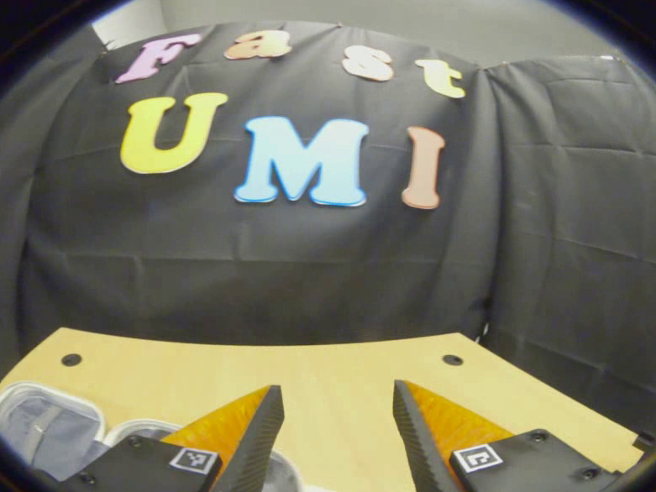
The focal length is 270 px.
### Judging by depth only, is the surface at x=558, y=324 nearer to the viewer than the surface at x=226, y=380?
Nope.

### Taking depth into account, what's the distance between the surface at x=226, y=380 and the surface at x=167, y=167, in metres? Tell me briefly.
Straight line: 0.751m.

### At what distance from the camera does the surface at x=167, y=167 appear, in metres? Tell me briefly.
0.744m, roughly.

